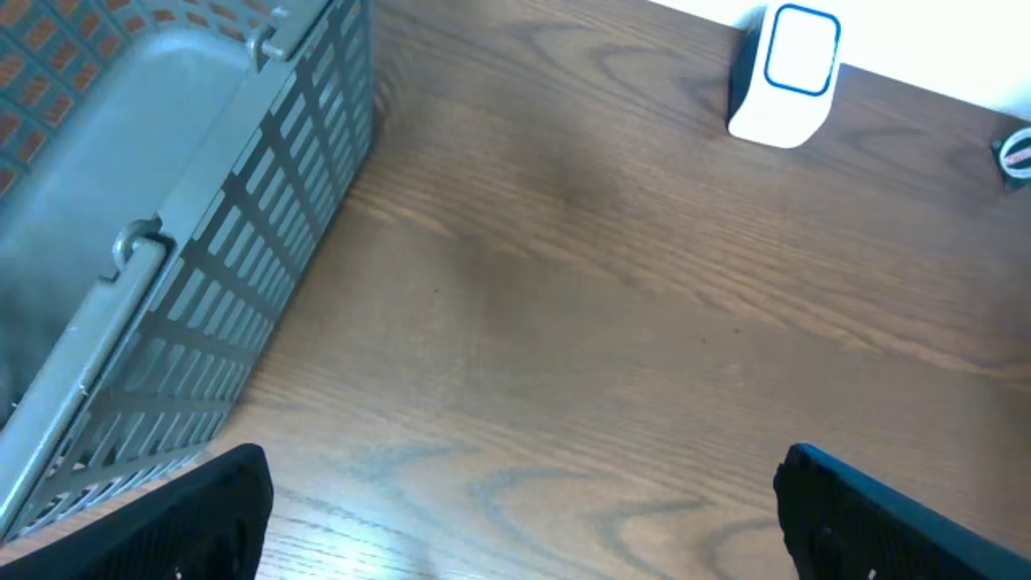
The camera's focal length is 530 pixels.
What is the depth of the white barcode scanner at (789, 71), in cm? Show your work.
Real size ≈ 10.0 cm
Opposite edges: (737, 61), (835, 81)
Size in the image = √((835 - 737)² + (81 - 61)²) = 100 px
Depth = focal length × real size / size in the image = 530 × 10.0 / 100 = 53.0 cm
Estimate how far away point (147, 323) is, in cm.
23.7
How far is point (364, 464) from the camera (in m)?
0.446
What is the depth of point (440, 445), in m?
0.458
